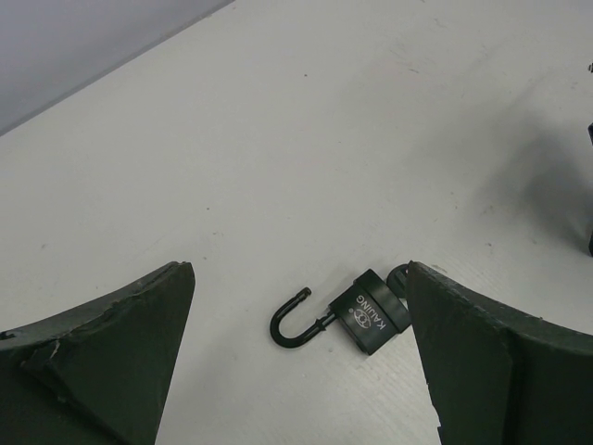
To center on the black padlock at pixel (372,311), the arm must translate right.
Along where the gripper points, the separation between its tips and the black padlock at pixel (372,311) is 2.1 inches.
